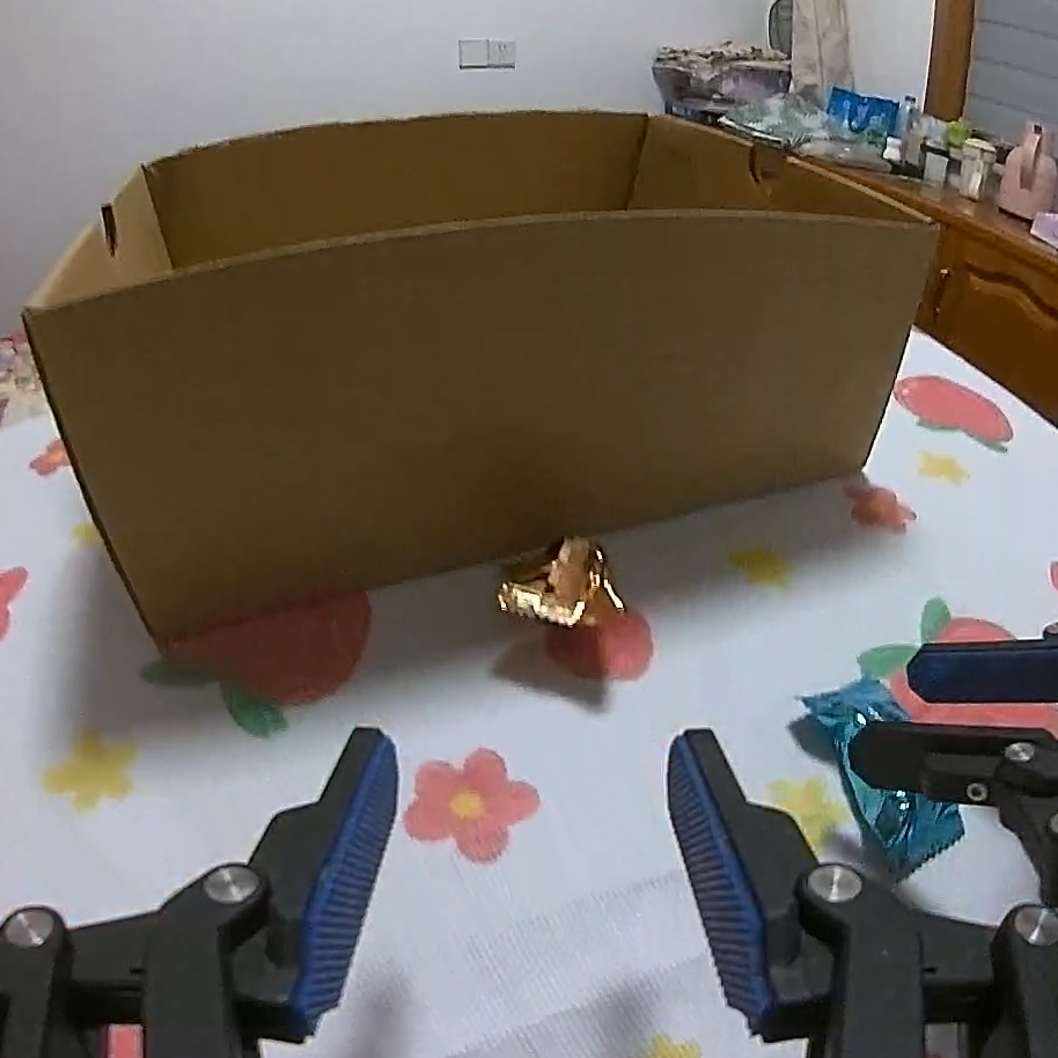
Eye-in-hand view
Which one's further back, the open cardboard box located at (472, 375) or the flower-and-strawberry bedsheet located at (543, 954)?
open cardboard box
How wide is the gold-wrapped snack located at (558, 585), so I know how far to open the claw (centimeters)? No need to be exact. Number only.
3
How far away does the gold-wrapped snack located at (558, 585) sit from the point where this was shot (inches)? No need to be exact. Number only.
8
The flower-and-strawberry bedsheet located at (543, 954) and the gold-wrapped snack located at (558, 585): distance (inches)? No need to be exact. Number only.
4
